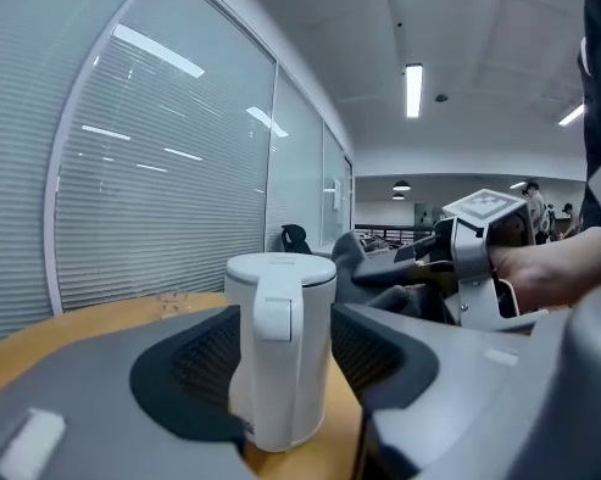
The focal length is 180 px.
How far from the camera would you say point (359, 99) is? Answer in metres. Close to 2.736 metres.
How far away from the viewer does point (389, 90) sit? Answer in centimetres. About 243.4 centimetres.
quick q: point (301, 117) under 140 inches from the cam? Yes
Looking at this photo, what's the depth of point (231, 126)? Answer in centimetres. 85.8 centimetres from the camera.
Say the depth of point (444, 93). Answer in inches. It's about 82.8 inches away.
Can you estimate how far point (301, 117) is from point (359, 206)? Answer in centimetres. 355.1 centimetres or so.
